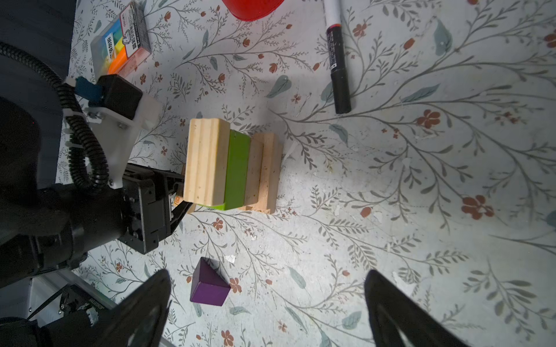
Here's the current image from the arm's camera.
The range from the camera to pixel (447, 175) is 163 mm.
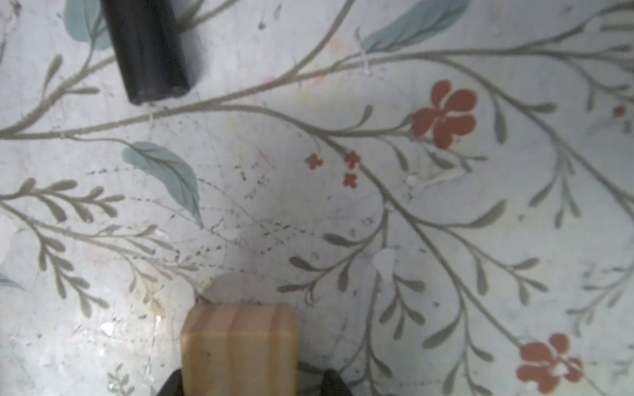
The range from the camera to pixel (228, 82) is 79 mm.
